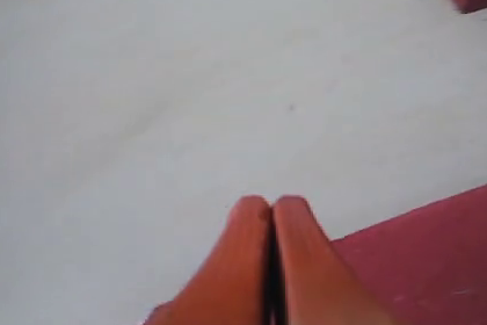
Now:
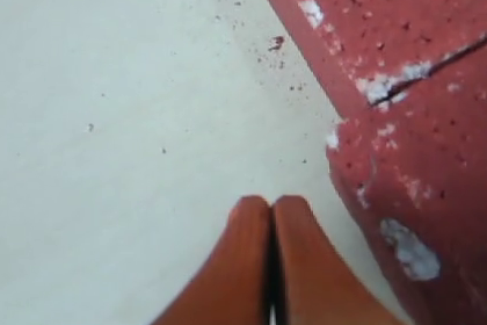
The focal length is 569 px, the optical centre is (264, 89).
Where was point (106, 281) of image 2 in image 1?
[337, 48]
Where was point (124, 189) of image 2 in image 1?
[346, 18]
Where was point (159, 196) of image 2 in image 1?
[362, 22]
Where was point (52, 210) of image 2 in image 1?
[314, 23]
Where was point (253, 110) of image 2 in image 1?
out of view
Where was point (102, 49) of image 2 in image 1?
out of view
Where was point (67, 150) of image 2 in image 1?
[321, 2]
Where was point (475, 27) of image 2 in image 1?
out of view
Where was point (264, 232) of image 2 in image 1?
on the gripper
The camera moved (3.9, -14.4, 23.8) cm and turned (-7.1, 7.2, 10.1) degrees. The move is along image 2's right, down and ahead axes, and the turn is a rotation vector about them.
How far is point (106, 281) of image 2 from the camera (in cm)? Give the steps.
Same point in image 1: (337, 48)
Lens distortion: small
With the camera's turn undone = (337, 48) rotated by (7.1, -7.2, -10.1) degrees = (251, -29)
Shift in y = -29 − 281 = -310 px
Pixels from centre = -29 − 89 = -118 px
Depth = (focal length × move down − pixels from centre × move ahead) ÷ shift = (569 × (-14.4) − (-118) × 23.8) ÷ (-310) = (-8193.6 − (-2808.4)) ÷ (-310) = -5385.2 ÷ (-310) = 17.4 cm
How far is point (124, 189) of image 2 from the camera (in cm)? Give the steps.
Same point in image 1: (346, 18)
Lens distortion: small
With the camera's turn undone = (346, 18) rotated by (7.1, -7.2, -10.1) degrees = (255, -61)
Shift in y = -61 − 189 = -250 px
Pixels from centre = -61 − 89 = -150 px
Depth = (focal length × move down − pixels from centre × move ahead) ÷ shift = (569 × (-14.4) − (-150) × 23.8) ÷ (-250) = (-8193.6 − (-3570)) ÷ (-250) = -4623.6 ÷ (-250) = 18.5 cm
